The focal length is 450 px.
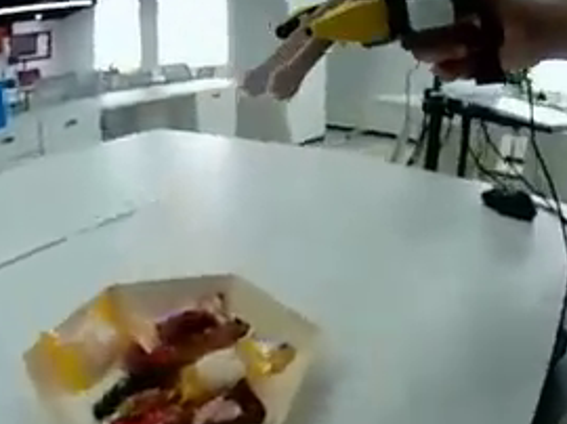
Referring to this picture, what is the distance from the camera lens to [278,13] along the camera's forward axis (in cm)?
396.2

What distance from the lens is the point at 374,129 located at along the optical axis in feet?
15.417

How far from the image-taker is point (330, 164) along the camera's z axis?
89.2 centimetres

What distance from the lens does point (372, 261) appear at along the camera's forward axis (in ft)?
1.590

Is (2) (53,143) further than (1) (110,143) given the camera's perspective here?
Yes

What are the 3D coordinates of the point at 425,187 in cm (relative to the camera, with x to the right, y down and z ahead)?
(24.8, -4.7, 75.5)

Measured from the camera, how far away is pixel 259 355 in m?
0.308

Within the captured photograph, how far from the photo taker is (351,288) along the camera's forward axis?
0.427 meters

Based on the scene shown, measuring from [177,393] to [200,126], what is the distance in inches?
120.37

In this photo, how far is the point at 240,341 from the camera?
316 millimetres

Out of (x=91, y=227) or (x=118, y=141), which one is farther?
(x=118, y=141)

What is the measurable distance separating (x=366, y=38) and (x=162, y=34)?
244.99 inches

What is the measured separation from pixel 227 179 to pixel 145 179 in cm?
16.4

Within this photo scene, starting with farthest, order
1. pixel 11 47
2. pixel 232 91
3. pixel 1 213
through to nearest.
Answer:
pixel 11 47 > pixel 232 91 > pixel 1 213

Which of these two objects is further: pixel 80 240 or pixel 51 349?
pixel 80 240

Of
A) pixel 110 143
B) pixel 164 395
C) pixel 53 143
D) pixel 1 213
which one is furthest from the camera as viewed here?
pixel 53 143

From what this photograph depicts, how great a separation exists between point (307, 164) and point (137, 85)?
378.8cm

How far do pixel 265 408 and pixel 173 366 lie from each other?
68 millimetres

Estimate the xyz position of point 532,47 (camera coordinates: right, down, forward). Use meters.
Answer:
(0.198, -0.141, 0.303)

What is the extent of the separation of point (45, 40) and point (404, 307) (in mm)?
5529

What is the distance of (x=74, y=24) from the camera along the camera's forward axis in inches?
235.86

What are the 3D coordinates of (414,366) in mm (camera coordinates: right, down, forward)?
(101, 116, 313)

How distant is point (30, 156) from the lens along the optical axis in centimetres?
220.7
